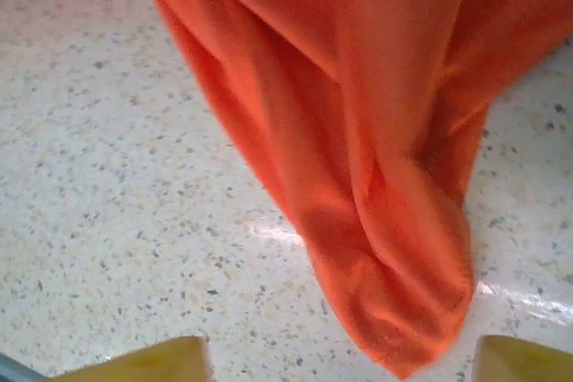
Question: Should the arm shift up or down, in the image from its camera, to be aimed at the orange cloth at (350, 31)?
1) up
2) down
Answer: 1

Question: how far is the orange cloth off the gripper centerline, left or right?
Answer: 0.3 centimeters right

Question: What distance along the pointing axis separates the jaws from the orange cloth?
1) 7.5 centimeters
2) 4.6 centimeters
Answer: 1

